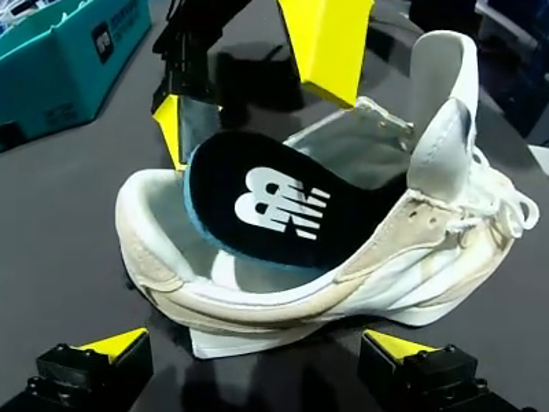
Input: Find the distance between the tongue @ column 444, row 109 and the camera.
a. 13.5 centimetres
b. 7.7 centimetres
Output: b
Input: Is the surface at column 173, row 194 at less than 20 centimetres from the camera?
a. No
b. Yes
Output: b
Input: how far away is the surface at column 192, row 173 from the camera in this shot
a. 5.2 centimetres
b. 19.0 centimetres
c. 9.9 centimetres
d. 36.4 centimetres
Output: c
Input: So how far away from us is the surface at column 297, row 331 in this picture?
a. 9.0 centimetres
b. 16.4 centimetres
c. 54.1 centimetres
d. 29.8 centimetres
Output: b
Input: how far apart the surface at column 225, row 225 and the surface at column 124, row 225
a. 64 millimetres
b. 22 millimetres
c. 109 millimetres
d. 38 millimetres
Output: d
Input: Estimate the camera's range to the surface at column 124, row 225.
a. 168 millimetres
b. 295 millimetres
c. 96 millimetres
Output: c
